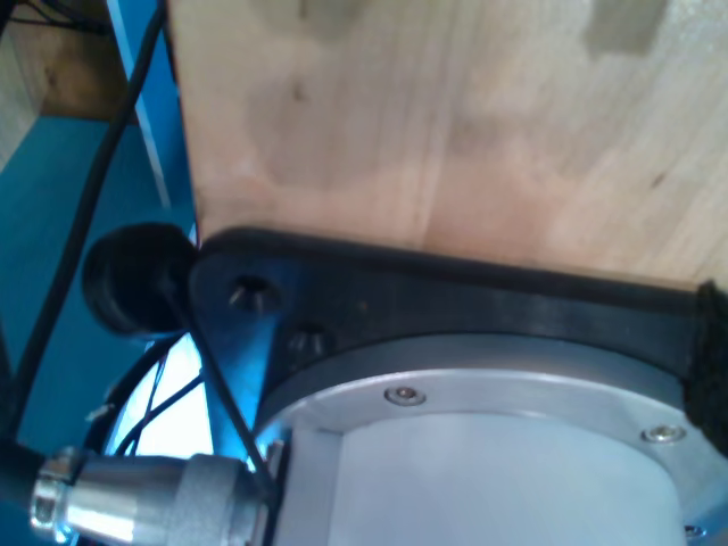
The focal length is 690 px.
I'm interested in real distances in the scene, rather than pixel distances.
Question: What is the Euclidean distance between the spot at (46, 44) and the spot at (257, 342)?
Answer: 121.7 cm

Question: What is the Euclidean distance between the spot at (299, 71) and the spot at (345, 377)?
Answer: 6.3 cm

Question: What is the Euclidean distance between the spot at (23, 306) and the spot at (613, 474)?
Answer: 106.9 cm

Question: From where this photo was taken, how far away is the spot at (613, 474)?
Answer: 14.1 cm

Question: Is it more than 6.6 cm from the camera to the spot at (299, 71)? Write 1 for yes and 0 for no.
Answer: 1

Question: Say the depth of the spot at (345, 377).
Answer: 13.8 cm

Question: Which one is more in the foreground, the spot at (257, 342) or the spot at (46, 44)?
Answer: the spot at (257, 342)

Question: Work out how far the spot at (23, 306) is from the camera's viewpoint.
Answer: 105.2 cm

